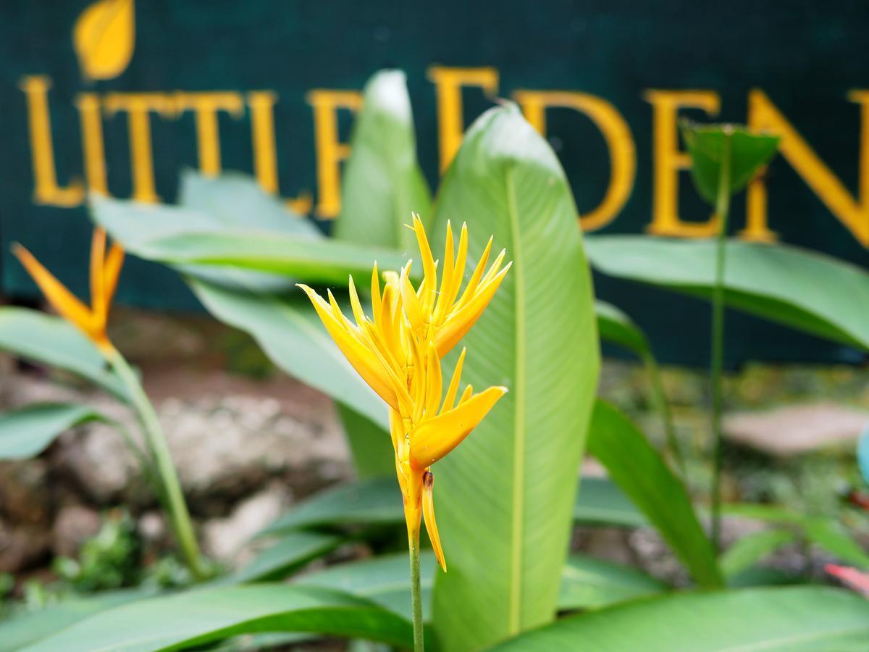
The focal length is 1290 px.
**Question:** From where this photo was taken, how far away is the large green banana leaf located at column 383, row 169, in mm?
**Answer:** ~1065 millimeters.

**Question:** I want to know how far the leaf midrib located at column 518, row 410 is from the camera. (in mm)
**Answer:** ~789 millimeters.

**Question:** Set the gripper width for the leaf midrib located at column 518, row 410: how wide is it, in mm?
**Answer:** ~4 millimeters.

